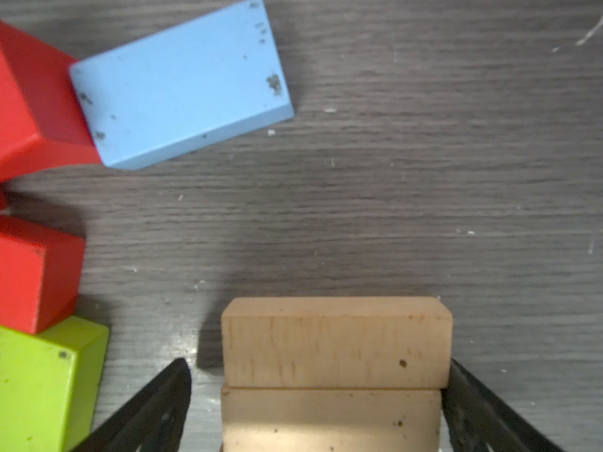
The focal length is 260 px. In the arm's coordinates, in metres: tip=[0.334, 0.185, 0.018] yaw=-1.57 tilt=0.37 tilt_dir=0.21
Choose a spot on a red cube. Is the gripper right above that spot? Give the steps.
Red cube: pixel (20, 261)
Going straight down, the gripper lands at: (316, 369)
Error right in the image: about -0.096 m
Error up in the image: about 0.039 m
Image right, in the arm's axes = (cos(yaw), sin(yaw)) = (cos(-1.57), sin(-1.57)) = (0.001, -1.000)
Image up, in the arm's axes = (-sin(yaw), cos(yaw)) = (1.000, 0.001)
Move = error right * image right + error up * image up = -0.096 * (0.001, -1.000) + 0.039 * (1.000, 0.001) = (0.039, 0.096) m
Goal = tip + move = (0.334, 0.185) + (0.039, 0.096) = (0.373, 0.281) m
Length of the move = sqrt(0.039^2 + 0.096^2) = 0.104 m
Lined up (within 0.02 m)? 0.104 >= 0.02, so no
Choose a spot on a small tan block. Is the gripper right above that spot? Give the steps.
Small tan block: pixel (273, 420)
Going straight down, the gripper lands at: (316, 369)
Error right in the image: about -0.013 m
Error up in the image: about -0.010 m
Image right, in the arm's axes = (cos(yaw), sin(yaw)) = (cos(-1.57), sin(-1.57)) = (0.001, -1.000)
Image up, in the arm's axes = (-sin(yaw), cos(yaw)) = (1.000, 0.001)
Move = error right * image right + error up * image up = -0.013 * (0.001, -1.000) + (-0.010) * (1.000, 0.001) = (-0.010, 0.013) m
Goal = tip + move = (0.334, 0.185) + (-0.010, 0.013) = (0.324, 0.198) m
Length of the move = sqrt((-0.010)^2 + 0.013^2) = 0.016 m
Lined up (within 0.02 m)? 0.016 < 0.02, so yes
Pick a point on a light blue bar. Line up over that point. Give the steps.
Light blue bar: pixel (188, 87)
Going straight down, the gripper lands at: (316, 369)
Error right in the image: about -0.035 m
Error up in the image: about 0.088 m
Image right, in the arm's axes = (cos(yaw), sin(yaw)) = (cos(-1.57), sin(-1.57)) = (0.001, -1.000)
Image up, in the arm's axes = (-sin(yaw), cos(yaw)) = (1.000, 0.001)
Move = error right * image right + error up * image up = -0.035 * (0.001, -1.000) + 0.088 * (1.000, 0.001) = (0.088, 0.035) m
Goal = tip + move = (0.334, 0.185) + (0.088, 0.035) = (0.422, 0.220) m
Length of the move = sqrt(0.088^2 + 0.035^2) = 0.095 m
Already lined up (within 0.02 m)? 0.095 >= 0.02, so no
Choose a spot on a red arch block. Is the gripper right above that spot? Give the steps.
Red arch block: pixel (23, 124)
Going straight down, the gripper lands at: (316, 369)
Error right in the image: about -0.072 m
Error up in the image: about 0.076 m
Image right, in the arm's axes = (cos(yaw), sin(yaw)) = (cos(-1.57), sin(-1.57)) = (0.001, -1.000)
Image up, in the arm's axes = (-sin(yaw), cos(yaw)) = (1.000, 0.001)
Move = error right * image right + error up * image up = -0.072 * (0.001, -1.000) + 0.076 * (1.000, 0.001) = (0.076, 0.072) m
Goal = tip + move = (0.334, 0.185) + (0.076, 0.072) = (0.410, 0.257) m
Length of the move = sqrt(0.076^2 + 0.072^2) = 0.105 m
Lined up (within 0.02 m)? 0.105 >= 0.02, so no
